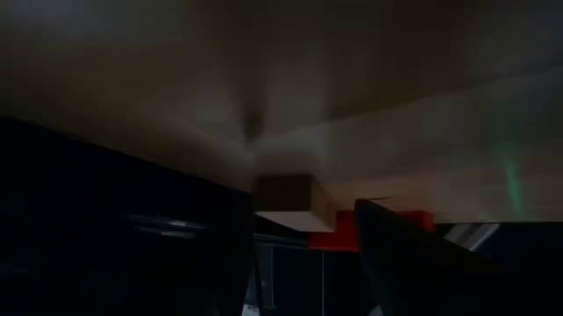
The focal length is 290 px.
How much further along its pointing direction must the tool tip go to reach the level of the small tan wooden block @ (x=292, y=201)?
6 millimetres

